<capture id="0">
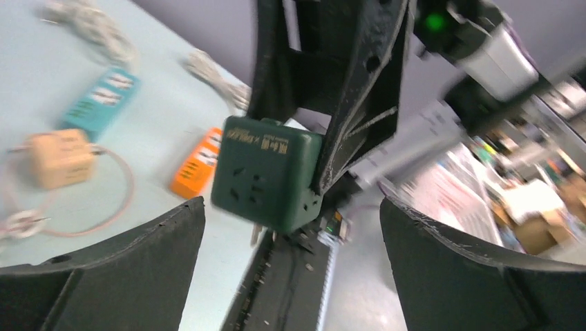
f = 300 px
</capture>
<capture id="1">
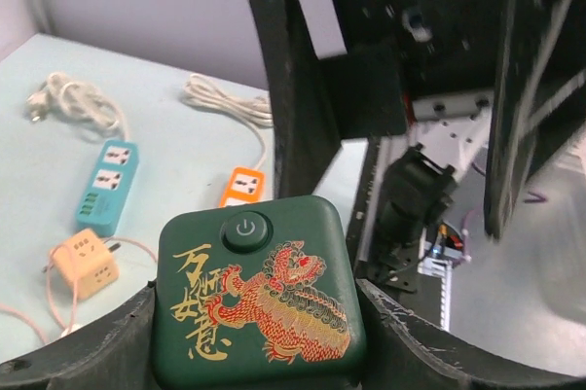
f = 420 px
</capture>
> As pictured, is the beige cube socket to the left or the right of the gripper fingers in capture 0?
Left.
